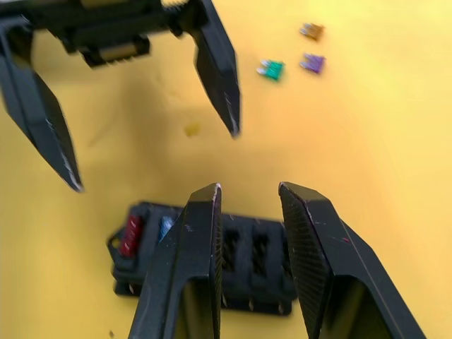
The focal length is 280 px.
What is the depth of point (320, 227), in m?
0.070
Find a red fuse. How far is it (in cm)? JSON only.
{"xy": [134, 229], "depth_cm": 13.6}
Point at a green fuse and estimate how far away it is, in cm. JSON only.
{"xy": [272, 70], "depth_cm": 21.8}
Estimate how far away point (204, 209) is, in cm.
7.7
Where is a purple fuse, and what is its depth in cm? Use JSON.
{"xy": [314, 63], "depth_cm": 22.6}
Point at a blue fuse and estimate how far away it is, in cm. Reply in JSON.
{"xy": [165, 220], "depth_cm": 14.1}
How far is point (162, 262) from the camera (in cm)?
6.4
